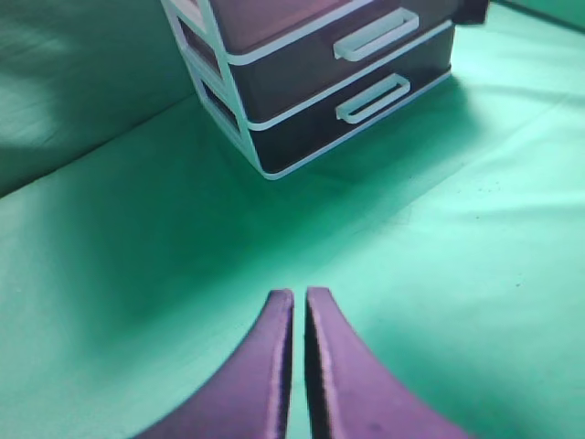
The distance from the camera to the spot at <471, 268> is nineteen inches.
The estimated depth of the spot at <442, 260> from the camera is twenty inches.
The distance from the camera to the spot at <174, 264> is twenty-two inches.
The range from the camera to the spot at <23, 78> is twenty-two inches.
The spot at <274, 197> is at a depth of twenty-three inches.
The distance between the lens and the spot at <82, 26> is twenty-two inches.
